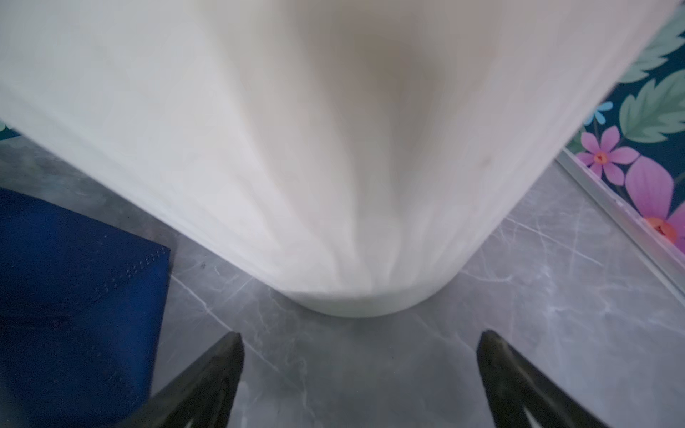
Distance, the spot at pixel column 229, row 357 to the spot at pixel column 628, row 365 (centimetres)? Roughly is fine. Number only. 21
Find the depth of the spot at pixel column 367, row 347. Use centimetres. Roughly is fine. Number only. 16
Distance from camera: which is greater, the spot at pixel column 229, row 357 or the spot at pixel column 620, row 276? spot at pixel column 620, row 276
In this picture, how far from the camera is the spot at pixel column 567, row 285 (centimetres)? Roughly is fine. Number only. 16
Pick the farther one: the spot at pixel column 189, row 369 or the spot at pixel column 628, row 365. spot at pixel column 628, row 365
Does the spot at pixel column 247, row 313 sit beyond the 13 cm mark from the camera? Yes.
